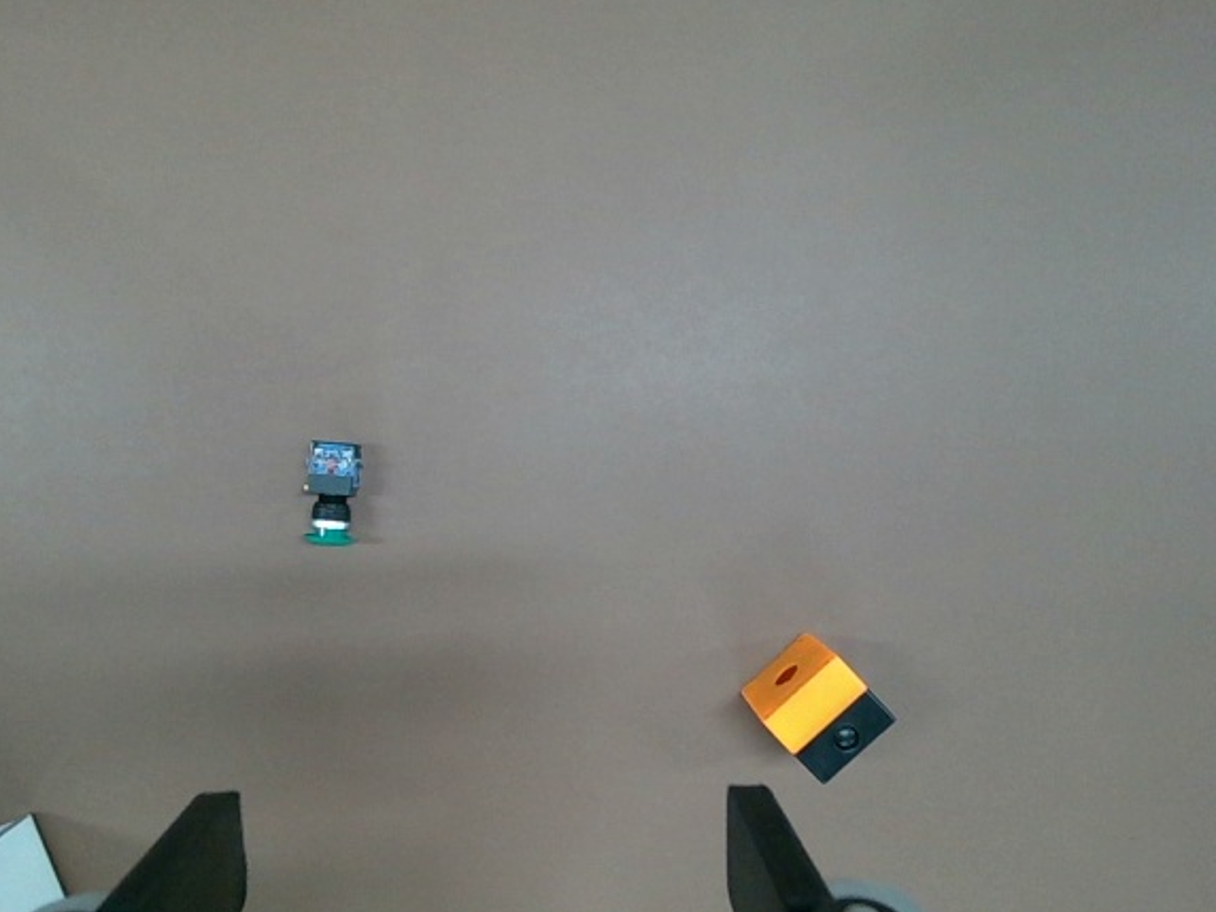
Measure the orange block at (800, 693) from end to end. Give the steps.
Actual span ≈ 7.1 cm
Edge pixels: (765, 725), (839, 658)
Apparent span = sqrt((839 - 765)^2 + (725 - 658)^2) = 100 px
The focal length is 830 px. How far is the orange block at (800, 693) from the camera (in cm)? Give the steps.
Depth = focal length * actual span / apparent span = 830 * 7.1 / 100 = 58.9 cm
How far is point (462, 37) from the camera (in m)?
0.61
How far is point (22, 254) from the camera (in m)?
0.63
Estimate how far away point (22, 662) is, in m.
0.66
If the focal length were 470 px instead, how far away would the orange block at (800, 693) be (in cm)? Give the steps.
Depth = focal length * actual span / apparent span = 470 * 7.1 / 100 = 33.4 cm
